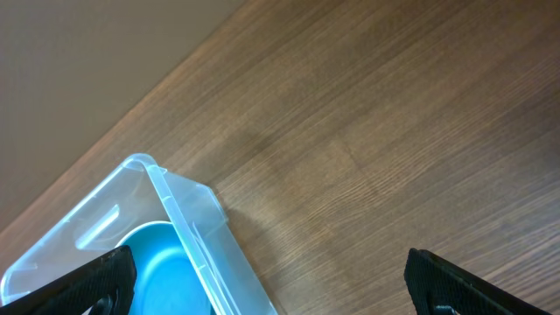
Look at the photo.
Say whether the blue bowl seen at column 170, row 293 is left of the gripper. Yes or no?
Yes

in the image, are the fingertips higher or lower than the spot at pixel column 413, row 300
Higher

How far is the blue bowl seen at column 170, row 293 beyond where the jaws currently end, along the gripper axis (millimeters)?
196

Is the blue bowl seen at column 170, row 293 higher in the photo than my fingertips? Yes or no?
No

